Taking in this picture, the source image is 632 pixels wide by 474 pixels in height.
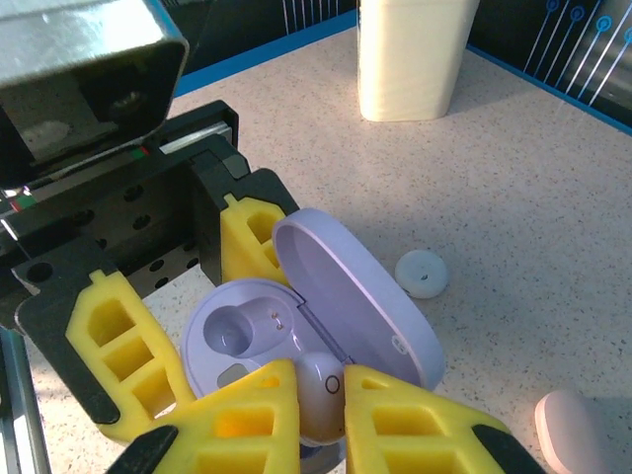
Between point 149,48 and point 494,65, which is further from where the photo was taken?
point 494,65

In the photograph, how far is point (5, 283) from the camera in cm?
11.4

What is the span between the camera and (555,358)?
0.327m

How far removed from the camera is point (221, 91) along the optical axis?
591mm

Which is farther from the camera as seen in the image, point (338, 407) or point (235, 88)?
point (235, 88)

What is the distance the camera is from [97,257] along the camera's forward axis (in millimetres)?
108

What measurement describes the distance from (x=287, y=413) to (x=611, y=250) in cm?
44.0

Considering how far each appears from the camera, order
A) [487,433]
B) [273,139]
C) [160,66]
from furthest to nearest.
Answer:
[273,139], [160,66], [487,433]

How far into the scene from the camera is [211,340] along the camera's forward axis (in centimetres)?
11.0

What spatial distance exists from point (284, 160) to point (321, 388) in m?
0.428

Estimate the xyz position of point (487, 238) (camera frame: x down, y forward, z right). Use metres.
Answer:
(-0.003, 0.404, 0.178)

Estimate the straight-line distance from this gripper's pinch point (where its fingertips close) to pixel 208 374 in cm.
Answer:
3.2

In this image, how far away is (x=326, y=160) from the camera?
0.487 m

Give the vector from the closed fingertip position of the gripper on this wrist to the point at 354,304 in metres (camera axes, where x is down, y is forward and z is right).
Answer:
(-0.016, 0.020, 0.009)

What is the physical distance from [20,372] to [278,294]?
35.9cm

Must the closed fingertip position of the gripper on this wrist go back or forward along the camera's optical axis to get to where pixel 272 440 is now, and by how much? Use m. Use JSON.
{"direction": "back", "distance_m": 0.034}

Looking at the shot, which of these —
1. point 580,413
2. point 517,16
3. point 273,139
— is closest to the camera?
point 580,413

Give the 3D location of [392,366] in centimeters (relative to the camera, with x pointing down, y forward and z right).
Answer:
(3.6, 11.1, 2.2)

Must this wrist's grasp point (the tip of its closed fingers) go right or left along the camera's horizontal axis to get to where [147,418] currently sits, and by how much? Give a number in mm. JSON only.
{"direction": "left", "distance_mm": 45}

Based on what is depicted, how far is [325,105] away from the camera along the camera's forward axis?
1.817ft

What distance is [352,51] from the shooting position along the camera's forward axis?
2.089ft

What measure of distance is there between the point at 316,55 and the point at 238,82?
0.138 metres

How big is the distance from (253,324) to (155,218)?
0.179ft

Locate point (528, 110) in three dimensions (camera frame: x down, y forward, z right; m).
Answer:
(-0.178, 0.522, 0.288)

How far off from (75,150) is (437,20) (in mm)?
421

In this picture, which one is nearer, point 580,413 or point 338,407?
point 338,407

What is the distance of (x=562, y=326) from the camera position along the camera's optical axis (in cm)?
34.3
